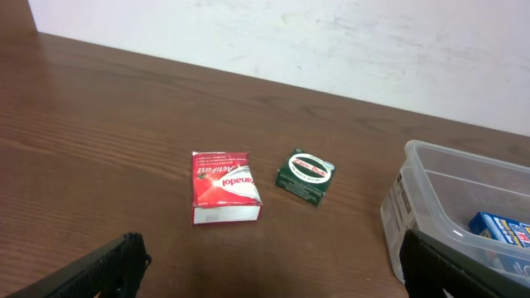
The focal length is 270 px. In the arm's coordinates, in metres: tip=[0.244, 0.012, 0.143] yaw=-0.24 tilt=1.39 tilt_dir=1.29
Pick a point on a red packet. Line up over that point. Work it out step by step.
Red packet: pixel (227, 201)
Where the gripper would land: below the picture
Gap right in the picture ≈ -0.014 m
Gap up in the picture ≈ 0.126 m
Picture right, in the arm's axes = (cos(yaw), sin(yaw)) = (cos(-0.24), sin(-0.24)) = (0.971, -0.238)
Picture up, in the arm's axes = (-sin(yaw), cos(yaw)) = (0.238, 0.971)
Move = gap right × picture right + gap up × picture up = -0.014 × (0.971, -0.238) + 0.126 × (0.238, 0.971) = (0.016, 0.126) m
Target = tip + move = (0.244, 0.012) + (0.016, 0.126) = (0.260, 0.138) m
Distance to move = √(0.016² + 0.126²) = 0.127 m
Lined up before moving (within 0.02 m)? 0.127 ≥ 0.02, so no
